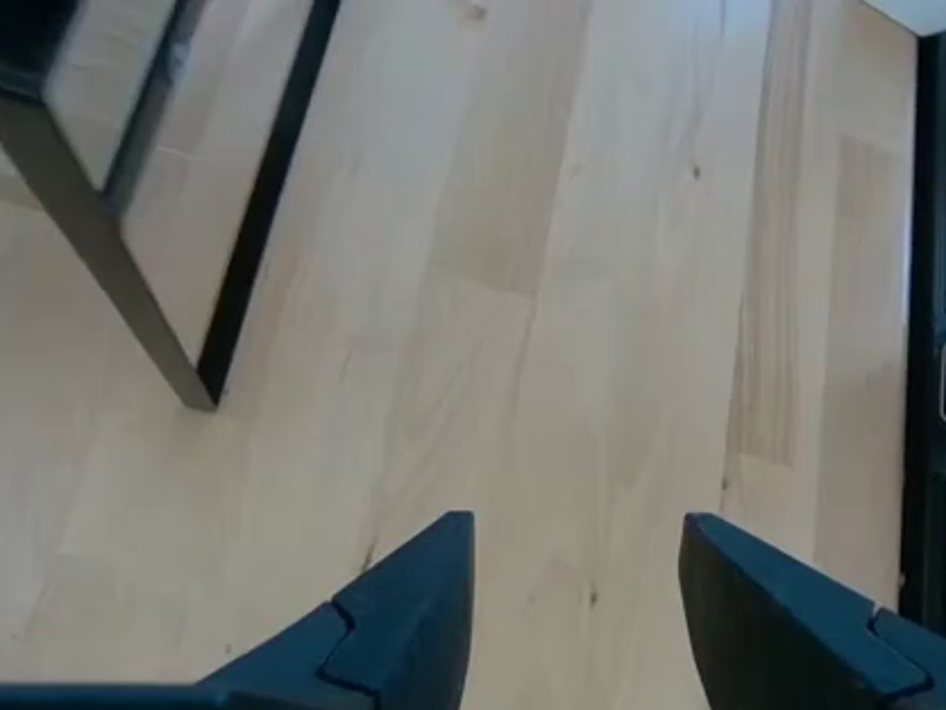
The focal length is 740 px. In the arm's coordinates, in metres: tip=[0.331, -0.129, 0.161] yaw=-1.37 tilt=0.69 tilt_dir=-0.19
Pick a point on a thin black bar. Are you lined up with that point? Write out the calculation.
Thin black bar: pixel (14, 37)
Spot straight below the gripper: (397, 592)
Offset right in the image ≈ -0.080 m
Offset up in the image ≈ 0.059 m
Image right, in the arm's axes = (cos(yaw), sin(yaw)) = (cos(-1.37), sin(-1.37)) = (0.199, -0.980)
Image up, in the arm's axes = (-sin(yaw), cos(yaw)) = (0.980, 0.199)
Move = offset right × image right + offset up × image up = -0.080 × (0.199, -0.980) + 0.059 × (0.980, 0.199) = (0.042, 0.090) m
New position = tip + move = (0.331, -0.129) + (0.042, 0.090) = (0.373, -0.039) m
Length of the move = √(0.042² + 0.090²) = 0.099 m
Lined up (within 0.02 m)? 0.099 ≥ 0.02, so no
